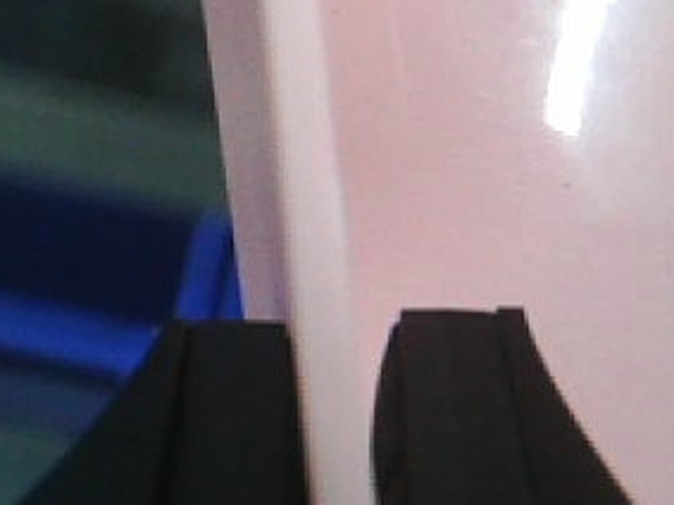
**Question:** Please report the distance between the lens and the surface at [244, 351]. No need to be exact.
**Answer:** Its depth is about 11 centimetres.

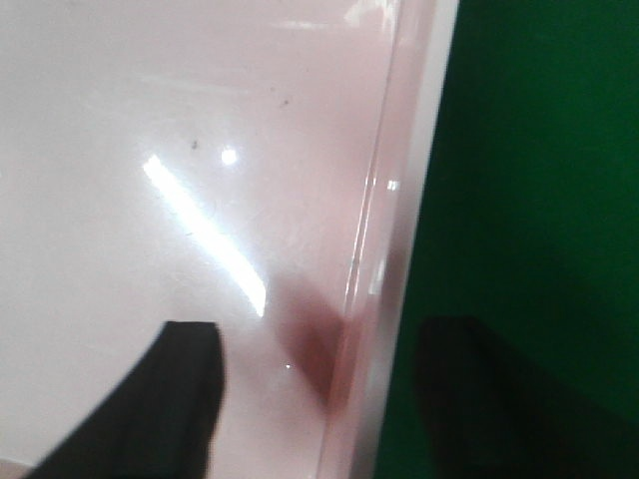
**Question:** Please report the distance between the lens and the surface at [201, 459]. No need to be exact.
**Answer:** Its depth is about 8 centimetres.

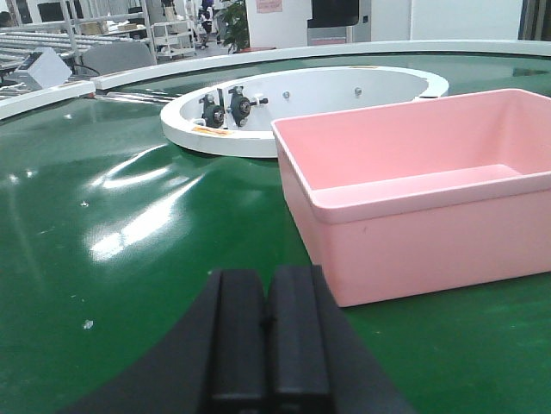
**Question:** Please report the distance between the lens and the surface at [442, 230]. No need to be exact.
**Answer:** Its depth is about 32 centimetres.

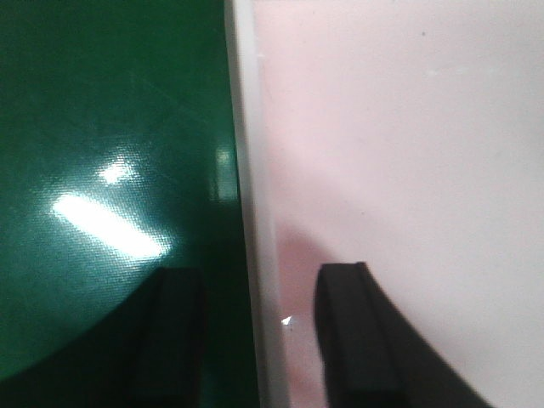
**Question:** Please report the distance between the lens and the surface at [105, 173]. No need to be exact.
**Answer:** Its depth is about 19 centimetres.

